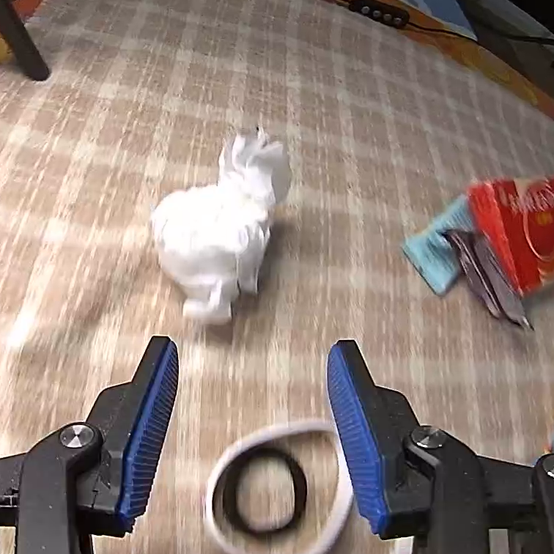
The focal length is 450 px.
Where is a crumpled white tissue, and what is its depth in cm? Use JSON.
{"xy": [223, 235], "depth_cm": 17.9}
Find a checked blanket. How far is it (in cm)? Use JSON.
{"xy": [102, 140], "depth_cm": 21.9}
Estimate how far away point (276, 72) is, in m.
0.291
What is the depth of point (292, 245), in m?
0.225
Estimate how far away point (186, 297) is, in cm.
19.2
